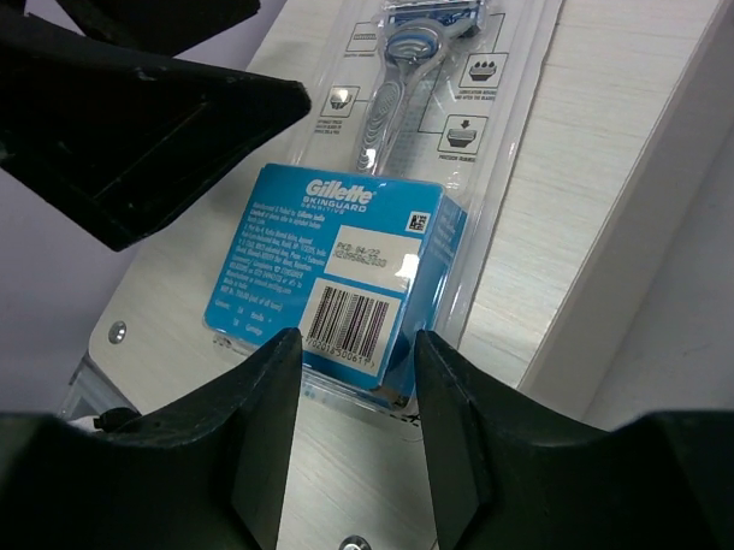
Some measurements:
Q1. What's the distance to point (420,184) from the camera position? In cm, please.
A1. 15.2

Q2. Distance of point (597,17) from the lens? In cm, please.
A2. 17.0

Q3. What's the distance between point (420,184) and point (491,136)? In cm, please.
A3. 4.1

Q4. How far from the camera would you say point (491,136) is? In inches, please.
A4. 6.8

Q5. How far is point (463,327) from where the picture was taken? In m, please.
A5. 0.157

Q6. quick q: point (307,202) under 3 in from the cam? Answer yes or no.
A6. no

